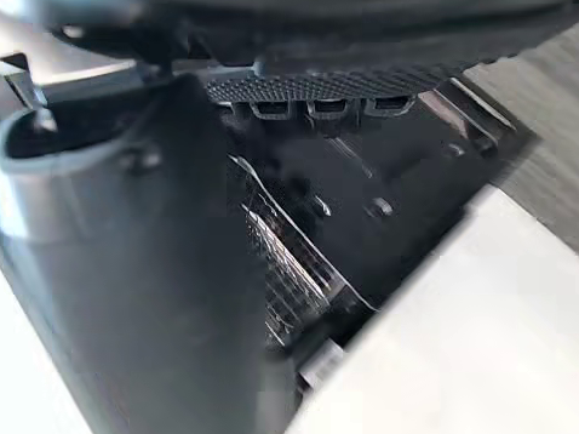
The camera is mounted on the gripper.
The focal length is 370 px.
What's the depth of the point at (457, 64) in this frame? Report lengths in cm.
Estimated at 6.1 centimetres.
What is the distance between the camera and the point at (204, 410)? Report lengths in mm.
It's roughly 72 millimetres from the lens.
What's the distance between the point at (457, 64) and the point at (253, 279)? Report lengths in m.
I'd say 0.052 metres.
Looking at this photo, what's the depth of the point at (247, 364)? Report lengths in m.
Roughly 0.074 metres.
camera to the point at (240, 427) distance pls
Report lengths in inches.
3.1 inches or so.
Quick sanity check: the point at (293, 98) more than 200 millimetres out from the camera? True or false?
False
